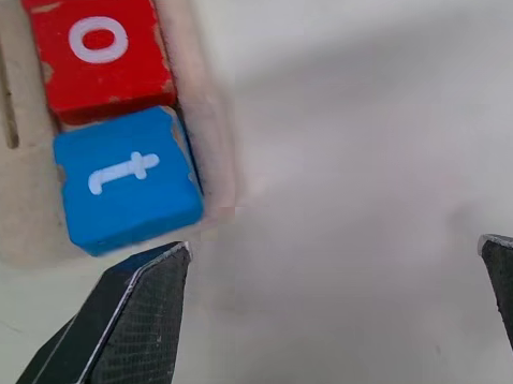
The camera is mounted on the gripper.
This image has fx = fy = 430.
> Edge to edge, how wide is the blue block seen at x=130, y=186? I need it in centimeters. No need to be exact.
Approximately 3 cm
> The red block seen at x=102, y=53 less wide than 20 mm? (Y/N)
N
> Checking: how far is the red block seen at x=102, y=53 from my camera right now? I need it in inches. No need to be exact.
Approximately 4 in
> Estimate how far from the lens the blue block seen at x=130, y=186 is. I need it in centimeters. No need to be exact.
Approximately 10 cm
